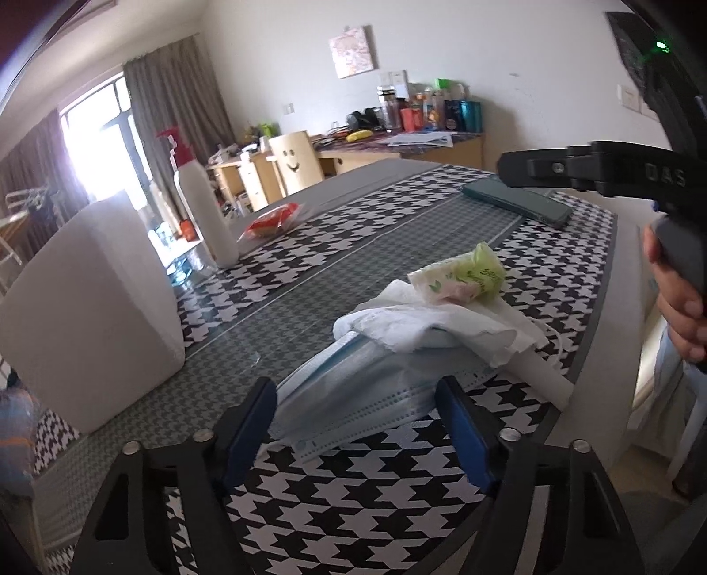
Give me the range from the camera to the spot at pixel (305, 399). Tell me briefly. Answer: Close to 118 millimeters.
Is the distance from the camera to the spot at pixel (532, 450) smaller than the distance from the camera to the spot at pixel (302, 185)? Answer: Yes
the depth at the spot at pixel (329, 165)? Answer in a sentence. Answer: Its depth is about 1028 millimeters.
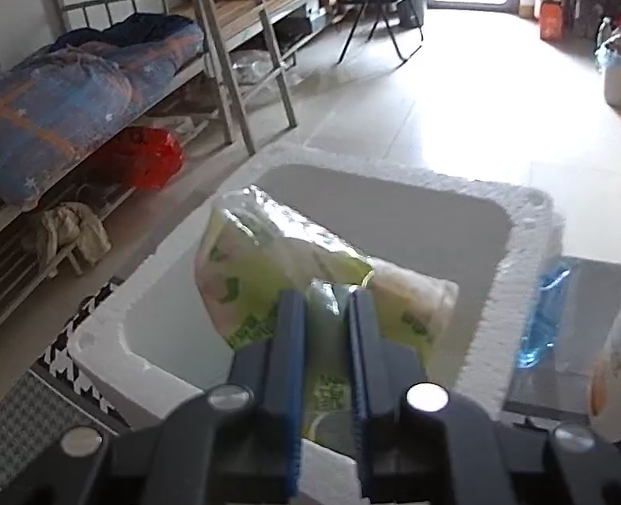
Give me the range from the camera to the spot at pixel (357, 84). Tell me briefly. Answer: Close to 2496 millimeters.
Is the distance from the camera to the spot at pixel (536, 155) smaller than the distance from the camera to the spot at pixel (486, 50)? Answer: Yes
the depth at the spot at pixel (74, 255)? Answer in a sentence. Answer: Its depth is about 1615 millimeters.
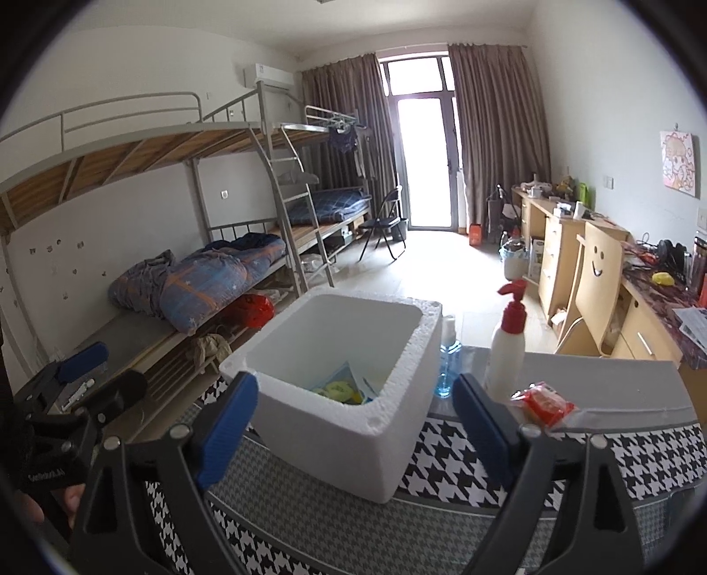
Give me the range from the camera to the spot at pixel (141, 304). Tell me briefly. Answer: Close to 1396 millimeters.
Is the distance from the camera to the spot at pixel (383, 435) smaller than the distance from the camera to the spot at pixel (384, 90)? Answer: Yes
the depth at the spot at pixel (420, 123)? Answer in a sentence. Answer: Its depth is about 3048 millimeters.
